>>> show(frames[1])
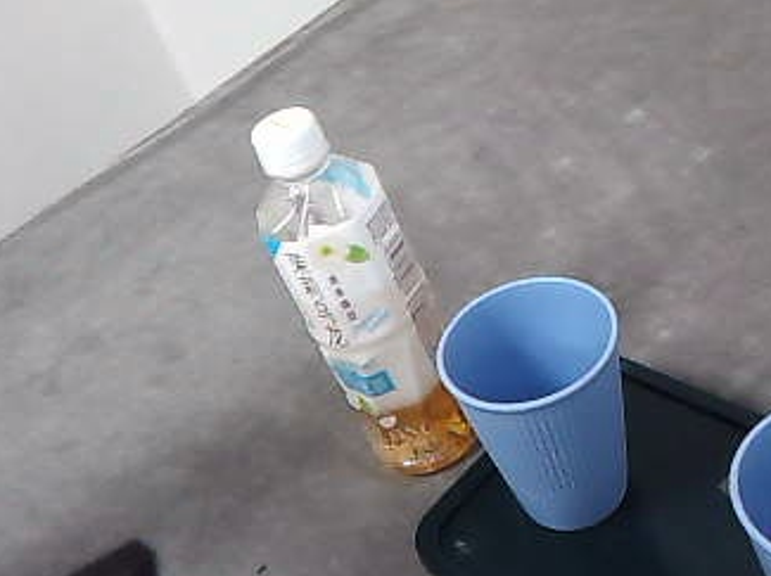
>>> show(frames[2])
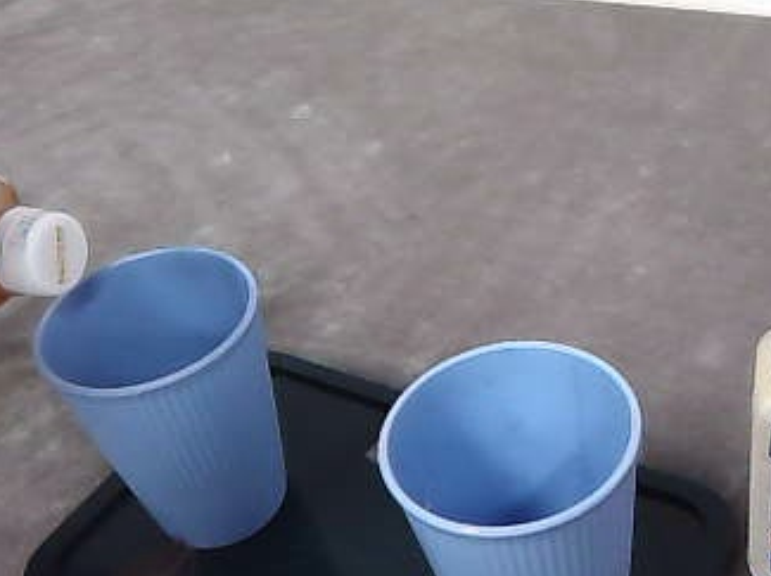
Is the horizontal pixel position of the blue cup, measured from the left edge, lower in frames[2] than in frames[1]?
Yes

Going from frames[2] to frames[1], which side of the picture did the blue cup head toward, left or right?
Right

